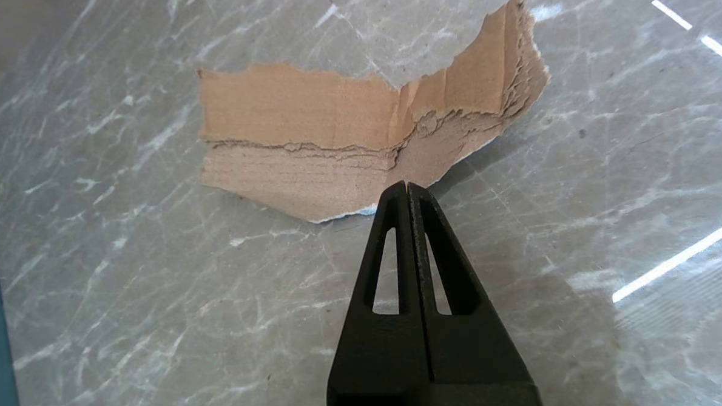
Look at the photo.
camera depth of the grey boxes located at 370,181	No grey boxes in this image.
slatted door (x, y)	Not in frame.
